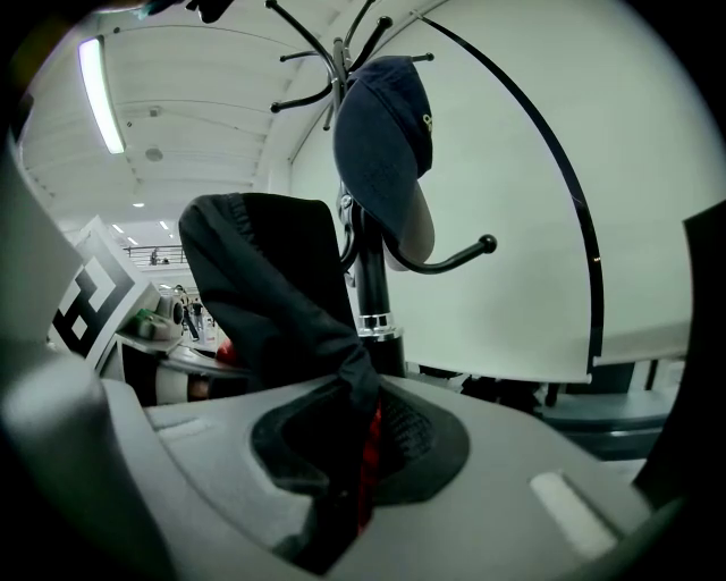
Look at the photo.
Tell me whether the navy cap located at <380, 149> is closer to the camera than point <518, 264>.
Answer: yep
What's the distance to point <422, 352> from the camera position? Give it in centimetres.
Answer: 53.6 centimeters
Please compare point <306, 166> and point <442, 326> and say which is nearer to the camera.
Answer: point <442, 326>
